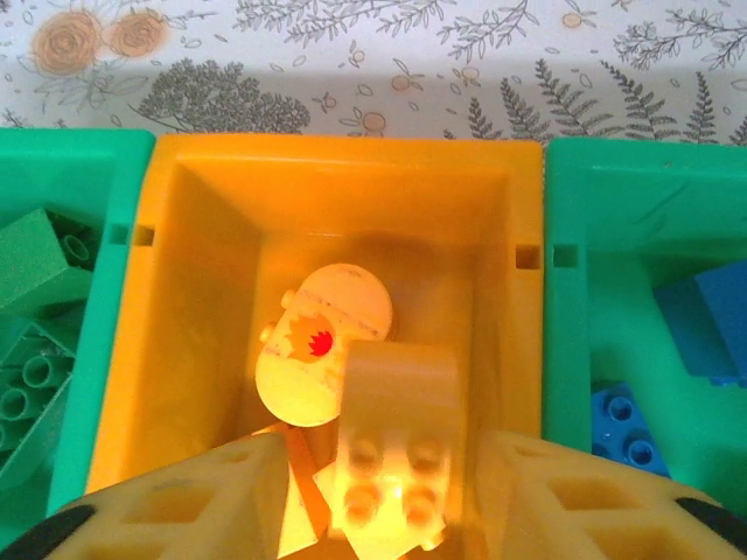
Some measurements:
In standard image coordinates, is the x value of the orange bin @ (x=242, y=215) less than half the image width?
yes
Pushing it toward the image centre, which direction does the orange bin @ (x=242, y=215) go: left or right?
right
